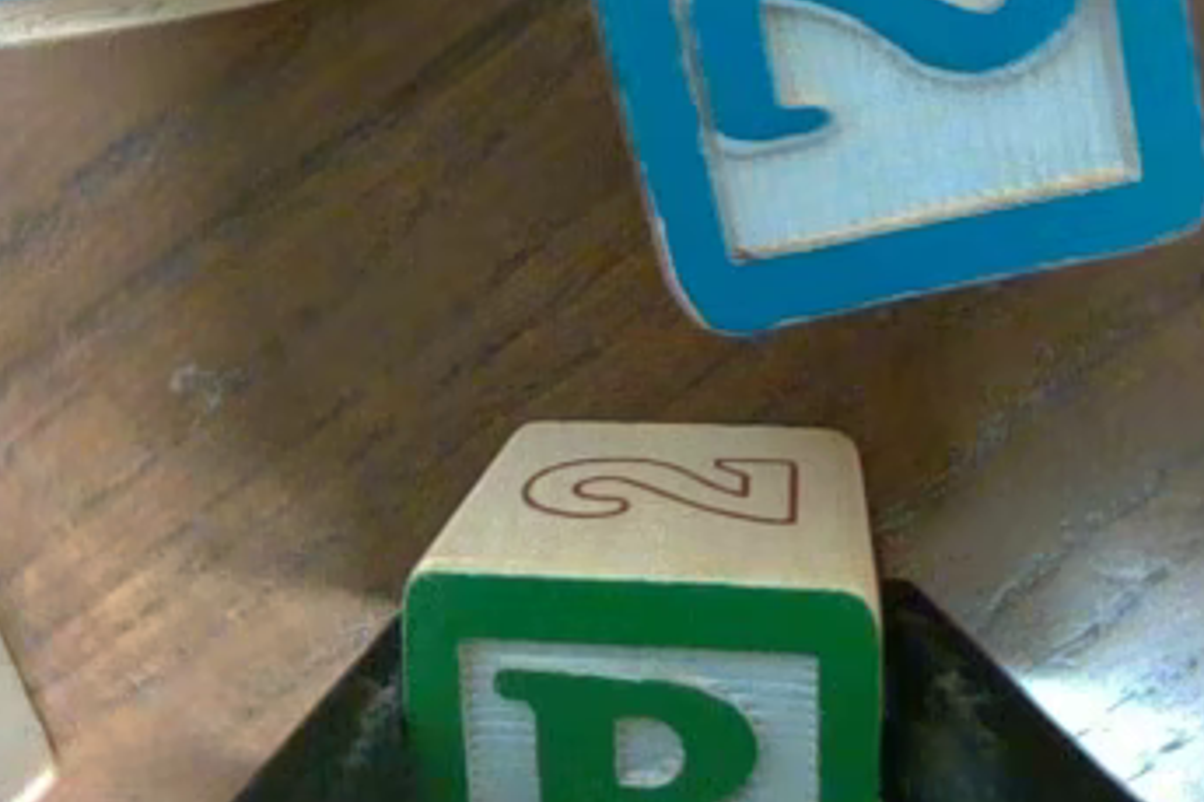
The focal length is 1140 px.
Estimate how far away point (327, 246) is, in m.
0.102
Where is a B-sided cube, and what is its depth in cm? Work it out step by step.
Pixel: (645, 604)
Edge pixels: (407, 670), (880, 670)
Size in pixels = 880 − 407 = 473 px
Real size ≈ 3.1 cm
Distance from the camera = focal length × real size ÷ size in pixels = 1140 × 3.1 ÷ 473 = 7.5 cm
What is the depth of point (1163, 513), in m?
0.097
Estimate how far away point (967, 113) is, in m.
0.063
